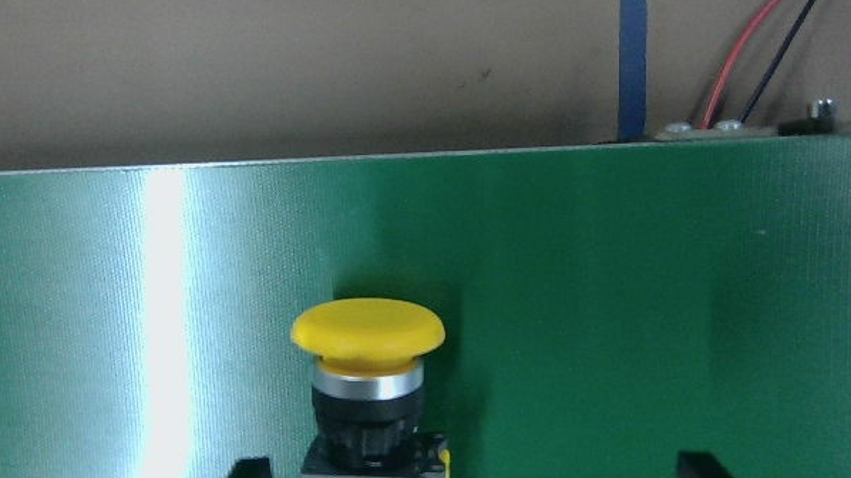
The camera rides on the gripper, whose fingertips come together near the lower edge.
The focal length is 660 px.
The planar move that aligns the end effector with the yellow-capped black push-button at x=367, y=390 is 0.025 meters left and 0.017 meters up.
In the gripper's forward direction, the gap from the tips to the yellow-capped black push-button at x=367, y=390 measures 0.008 meters.
